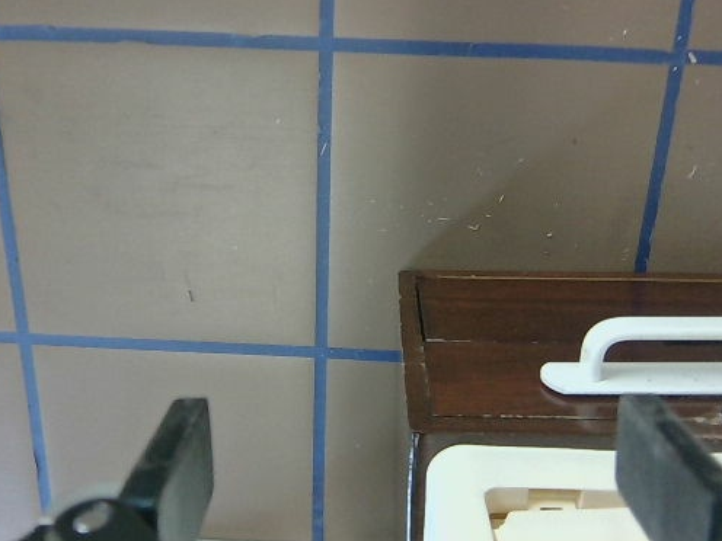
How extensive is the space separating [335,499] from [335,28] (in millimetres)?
386

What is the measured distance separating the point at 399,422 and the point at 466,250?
0.513 feet

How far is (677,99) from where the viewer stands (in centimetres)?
46.5

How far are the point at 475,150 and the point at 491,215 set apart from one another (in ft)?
0.166

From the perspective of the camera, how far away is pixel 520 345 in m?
0.401

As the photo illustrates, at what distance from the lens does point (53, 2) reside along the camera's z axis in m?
0.453

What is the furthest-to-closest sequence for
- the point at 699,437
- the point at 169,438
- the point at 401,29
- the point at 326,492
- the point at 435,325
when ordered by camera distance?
the point at 326,492
the point at 401,29
the point at 435,325
the point at 699,437
the point at 169,438

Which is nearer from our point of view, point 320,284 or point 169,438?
point 169,438

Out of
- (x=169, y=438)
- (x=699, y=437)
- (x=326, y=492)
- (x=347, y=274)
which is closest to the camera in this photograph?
(x=169, y=438)

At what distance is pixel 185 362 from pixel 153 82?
0.721ft

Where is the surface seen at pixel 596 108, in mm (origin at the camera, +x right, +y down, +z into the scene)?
(164, -113, 468)

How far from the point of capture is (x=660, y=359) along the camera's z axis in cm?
38.8

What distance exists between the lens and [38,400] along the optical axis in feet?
1.858

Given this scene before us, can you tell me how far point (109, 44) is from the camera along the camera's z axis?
0.462 m

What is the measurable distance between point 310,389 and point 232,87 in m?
0.244

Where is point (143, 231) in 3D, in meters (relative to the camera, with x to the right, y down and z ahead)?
(-0.163, -0.029, 0.511)

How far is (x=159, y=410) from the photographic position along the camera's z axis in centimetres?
56.5

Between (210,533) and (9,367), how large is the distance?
222 mm

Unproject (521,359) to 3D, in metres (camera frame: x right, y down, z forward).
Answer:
(0.091, 0.050, 0.385)

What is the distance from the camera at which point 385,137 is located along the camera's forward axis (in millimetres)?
480

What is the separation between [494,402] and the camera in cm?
34.4

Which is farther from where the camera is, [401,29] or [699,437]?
[401,29]
